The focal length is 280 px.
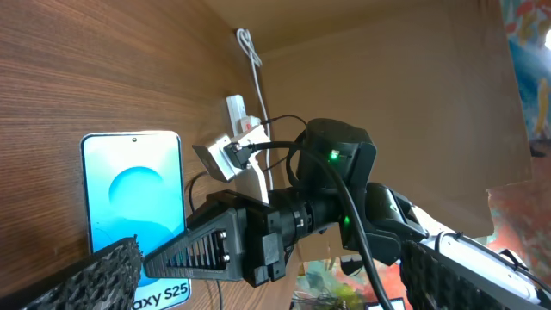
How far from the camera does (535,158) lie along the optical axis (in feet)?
6.56

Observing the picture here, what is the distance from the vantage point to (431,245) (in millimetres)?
287

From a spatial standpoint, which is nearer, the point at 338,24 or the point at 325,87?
the point at 338,24

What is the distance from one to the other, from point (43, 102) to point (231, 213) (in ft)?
0.56

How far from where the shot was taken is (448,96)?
0.86 metres

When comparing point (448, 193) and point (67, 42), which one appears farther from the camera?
point (448, 193)

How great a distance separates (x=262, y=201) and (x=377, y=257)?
0.14 m

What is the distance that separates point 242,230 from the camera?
0.774 feet

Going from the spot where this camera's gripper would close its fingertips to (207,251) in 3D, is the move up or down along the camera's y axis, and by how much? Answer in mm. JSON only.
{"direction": "down", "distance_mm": 44}

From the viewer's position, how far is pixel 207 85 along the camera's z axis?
527 millimetres

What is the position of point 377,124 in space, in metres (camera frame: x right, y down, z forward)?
(0.330, -0.102, 0.910)

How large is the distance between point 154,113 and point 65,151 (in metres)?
0.14

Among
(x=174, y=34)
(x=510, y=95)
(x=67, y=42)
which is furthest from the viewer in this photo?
(x=510, y=95)

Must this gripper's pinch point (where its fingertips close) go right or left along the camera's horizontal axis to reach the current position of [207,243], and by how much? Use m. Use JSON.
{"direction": "left", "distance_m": 0.054}

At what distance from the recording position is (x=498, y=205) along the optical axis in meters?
2.10

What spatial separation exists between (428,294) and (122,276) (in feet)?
0.30

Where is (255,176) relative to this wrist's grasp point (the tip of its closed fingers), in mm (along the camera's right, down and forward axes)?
(-17, -16, 150)

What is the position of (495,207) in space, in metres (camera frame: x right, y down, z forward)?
(1.667, 0.391, 2.101)

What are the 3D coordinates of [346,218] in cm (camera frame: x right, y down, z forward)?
(7.4, 6.6, 29.3)

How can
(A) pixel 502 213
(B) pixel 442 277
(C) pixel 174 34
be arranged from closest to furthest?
(B) pixel 442 277 < (C) pixel 174 34 < (A) pixel 502 213

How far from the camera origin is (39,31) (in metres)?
0.23

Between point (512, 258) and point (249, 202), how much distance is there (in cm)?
34.9

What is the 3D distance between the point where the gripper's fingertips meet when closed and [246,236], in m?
0.15

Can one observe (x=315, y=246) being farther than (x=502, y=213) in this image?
No

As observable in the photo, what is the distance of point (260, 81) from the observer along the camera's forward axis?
37.41 inches

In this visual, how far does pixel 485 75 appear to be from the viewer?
0.83 metres

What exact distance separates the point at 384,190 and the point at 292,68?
28.15 inches
